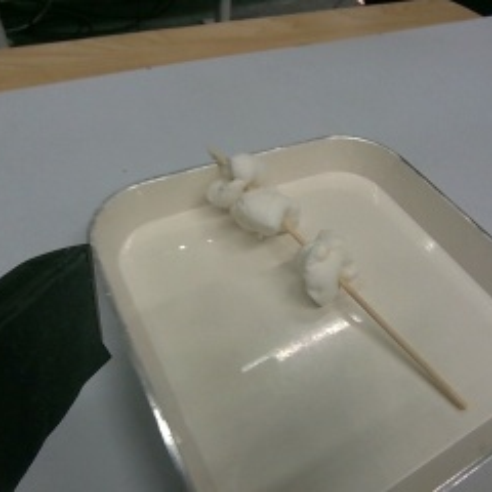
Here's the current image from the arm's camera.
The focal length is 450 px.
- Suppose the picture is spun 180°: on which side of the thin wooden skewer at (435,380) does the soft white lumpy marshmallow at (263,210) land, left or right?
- right
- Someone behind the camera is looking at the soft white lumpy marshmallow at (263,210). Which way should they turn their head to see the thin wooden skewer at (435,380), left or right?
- right
